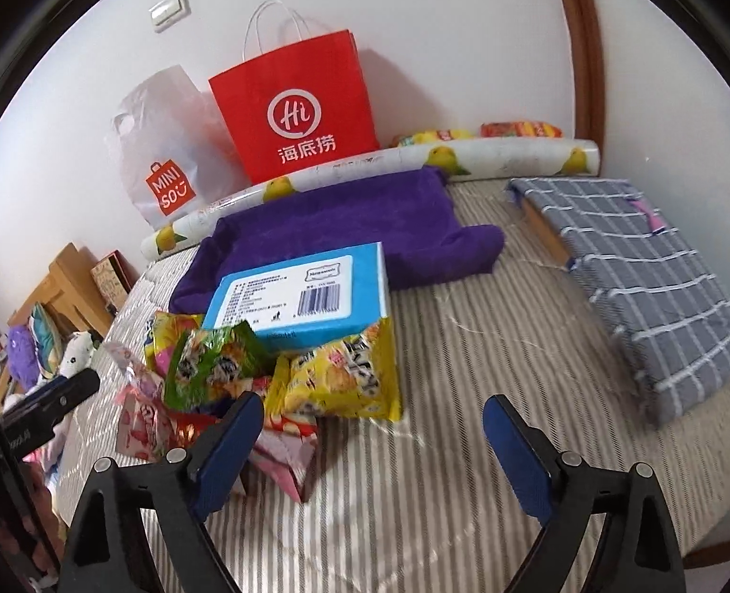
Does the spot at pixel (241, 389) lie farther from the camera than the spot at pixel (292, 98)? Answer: Nope
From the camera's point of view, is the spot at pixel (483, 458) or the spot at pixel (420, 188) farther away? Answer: The spot at pixel (420, 188)
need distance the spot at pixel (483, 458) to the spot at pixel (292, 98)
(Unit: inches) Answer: Roughly 19.2 inches
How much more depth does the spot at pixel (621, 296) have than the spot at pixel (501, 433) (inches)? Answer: Roughly 3.1 inches
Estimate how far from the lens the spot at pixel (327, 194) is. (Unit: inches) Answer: Roughly 16.3 inches
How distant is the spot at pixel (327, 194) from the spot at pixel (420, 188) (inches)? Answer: Roughly 5.4 inches
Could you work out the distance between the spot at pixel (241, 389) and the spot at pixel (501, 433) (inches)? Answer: Roughly 6.0 inches
